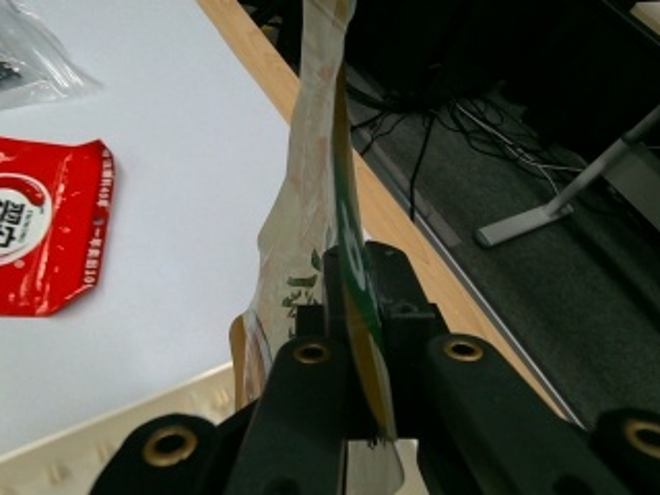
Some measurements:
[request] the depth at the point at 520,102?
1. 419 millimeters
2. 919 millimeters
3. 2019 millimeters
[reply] 3
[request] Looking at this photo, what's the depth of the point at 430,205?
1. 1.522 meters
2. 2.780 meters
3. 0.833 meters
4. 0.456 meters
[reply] 1
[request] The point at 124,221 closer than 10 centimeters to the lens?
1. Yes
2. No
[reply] 2
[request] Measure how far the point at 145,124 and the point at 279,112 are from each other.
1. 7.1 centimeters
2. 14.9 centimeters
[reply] 2
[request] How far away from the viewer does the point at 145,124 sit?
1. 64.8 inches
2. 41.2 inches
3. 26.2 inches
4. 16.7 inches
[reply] 4
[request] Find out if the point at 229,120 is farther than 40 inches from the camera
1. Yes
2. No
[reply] 2
